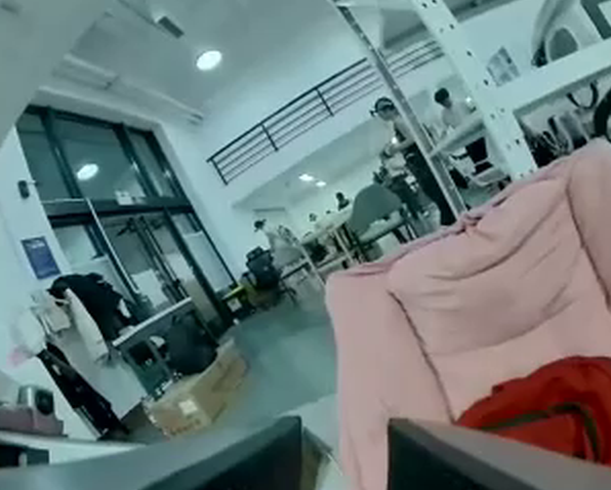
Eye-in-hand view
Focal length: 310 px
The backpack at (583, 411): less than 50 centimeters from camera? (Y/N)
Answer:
Y
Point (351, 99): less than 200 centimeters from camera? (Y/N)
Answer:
N
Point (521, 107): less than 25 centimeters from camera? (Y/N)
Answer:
N
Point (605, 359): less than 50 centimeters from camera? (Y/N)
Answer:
Y
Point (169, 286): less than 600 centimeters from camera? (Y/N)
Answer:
Y
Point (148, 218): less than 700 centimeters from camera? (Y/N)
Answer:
Y
